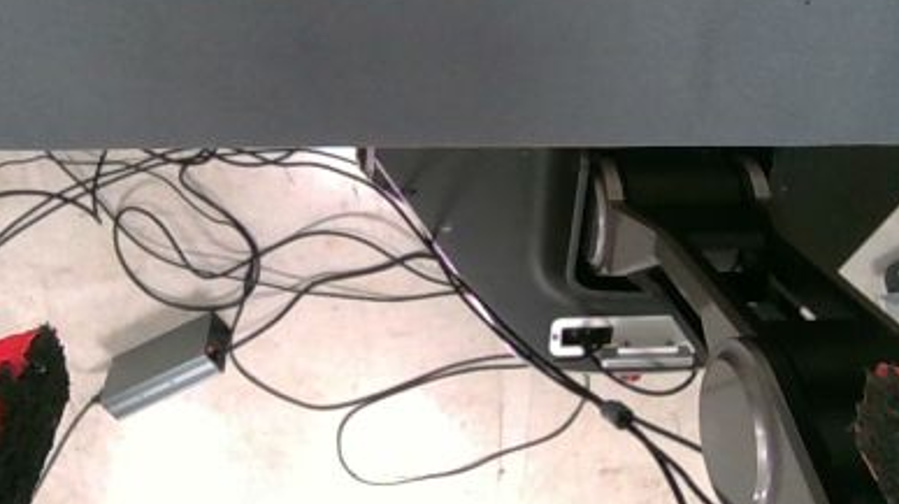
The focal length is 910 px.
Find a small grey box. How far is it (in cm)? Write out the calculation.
Pixel: (163, 368)
Opposite edges: (99, 397), (231, 333)
Apparent size = sqrt((231 - 99)^2 + (397 - 333)^2) = 147 px
Real size ≈ 24.2 cm
Distance from the camera = focal length * real size / apparent size = 910 * 24.2 / 147 = 149.8 cm
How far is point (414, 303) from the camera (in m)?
1.475
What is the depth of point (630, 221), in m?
0.870
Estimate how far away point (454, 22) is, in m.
0.234
